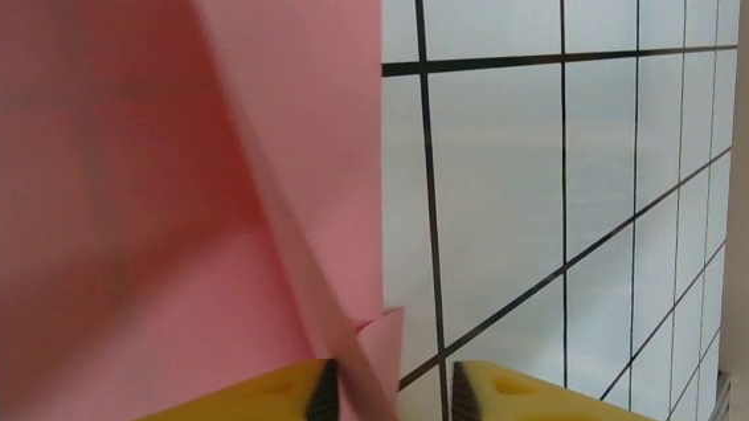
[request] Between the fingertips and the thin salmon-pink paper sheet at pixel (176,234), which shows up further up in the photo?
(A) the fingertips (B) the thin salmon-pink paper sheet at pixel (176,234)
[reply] (B)
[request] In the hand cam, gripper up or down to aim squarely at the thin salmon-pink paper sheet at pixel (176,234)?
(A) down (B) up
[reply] (B)
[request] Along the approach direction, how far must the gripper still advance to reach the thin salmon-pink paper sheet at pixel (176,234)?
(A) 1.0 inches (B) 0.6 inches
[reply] (A)
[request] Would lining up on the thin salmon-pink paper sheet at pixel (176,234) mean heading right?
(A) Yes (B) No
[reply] (B)
